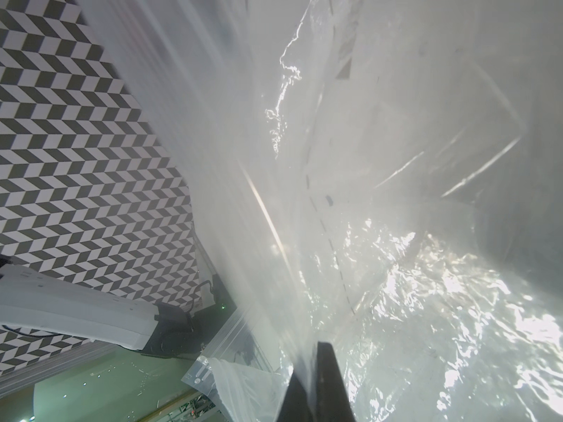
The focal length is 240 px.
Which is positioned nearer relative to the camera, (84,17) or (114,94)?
(84,17)

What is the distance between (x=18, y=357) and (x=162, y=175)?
1.765ft

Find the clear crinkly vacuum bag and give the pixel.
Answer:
(421, 292)

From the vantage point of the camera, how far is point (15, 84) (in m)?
0.40

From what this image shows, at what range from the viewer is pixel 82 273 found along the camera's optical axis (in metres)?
0.58

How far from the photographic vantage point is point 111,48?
0.41 metres

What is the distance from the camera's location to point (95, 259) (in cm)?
58.5

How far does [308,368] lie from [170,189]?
0.62 m

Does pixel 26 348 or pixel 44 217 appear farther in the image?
pixel 26 348

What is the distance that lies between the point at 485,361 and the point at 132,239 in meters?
0.70

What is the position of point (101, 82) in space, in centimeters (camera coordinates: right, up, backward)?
(-33.6, 22.3, -45.7)

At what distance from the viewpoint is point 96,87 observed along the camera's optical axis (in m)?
0.46

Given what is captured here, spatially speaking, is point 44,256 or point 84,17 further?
point 44,256

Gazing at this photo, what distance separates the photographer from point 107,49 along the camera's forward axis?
0.44m

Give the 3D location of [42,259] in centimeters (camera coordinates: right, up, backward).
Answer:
(-51.2, -9.7, -52.4)

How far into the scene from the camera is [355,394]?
0.530 ft

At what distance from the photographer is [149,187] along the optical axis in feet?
1.92

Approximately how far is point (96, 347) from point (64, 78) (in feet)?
2.03
